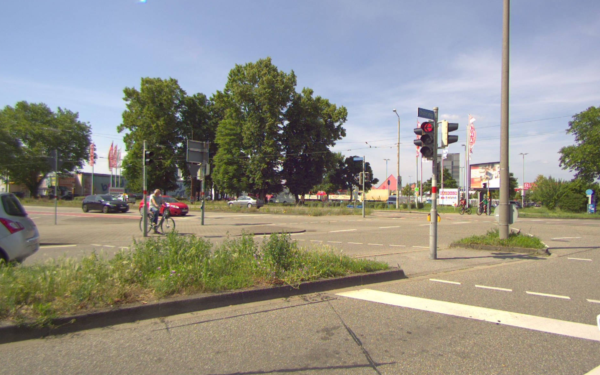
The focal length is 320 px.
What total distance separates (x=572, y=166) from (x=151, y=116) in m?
62.1

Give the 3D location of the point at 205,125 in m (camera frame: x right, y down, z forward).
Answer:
(-18.05, -11.45, 61.46)

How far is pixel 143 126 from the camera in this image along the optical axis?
60676 millimetres

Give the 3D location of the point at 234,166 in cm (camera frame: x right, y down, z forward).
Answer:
(-1023, -312, 4983)

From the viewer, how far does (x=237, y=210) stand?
26834mm

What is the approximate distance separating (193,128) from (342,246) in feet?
177

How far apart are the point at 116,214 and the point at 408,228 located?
64.4 feet

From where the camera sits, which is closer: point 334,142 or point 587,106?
point 587,106

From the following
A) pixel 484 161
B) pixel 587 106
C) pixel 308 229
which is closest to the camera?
pixel 308 229

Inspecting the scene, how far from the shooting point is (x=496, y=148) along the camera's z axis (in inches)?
345

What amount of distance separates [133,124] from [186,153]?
5625cm

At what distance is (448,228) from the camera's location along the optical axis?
1409 centimetres

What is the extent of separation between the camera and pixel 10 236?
527 centimetres

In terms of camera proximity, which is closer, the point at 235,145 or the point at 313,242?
the point at 313,242

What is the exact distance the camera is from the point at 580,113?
37.8 m

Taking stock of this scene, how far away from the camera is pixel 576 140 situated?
37412 mm

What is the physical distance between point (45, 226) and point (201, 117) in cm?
5762

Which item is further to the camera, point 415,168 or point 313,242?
point 415,168

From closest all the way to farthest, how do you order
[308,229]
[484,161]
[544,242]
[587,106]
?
[544,242] → [308,229] → [484,161] → [587,106]

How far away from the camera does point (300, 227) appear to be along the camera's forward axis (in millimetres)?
14857

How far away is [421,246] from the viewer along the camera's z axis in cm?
884

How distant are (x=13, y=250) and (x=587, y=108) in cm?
4942

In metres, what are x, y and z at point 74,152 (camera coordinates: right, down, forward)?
(-52.52, -7.78, 74.94)
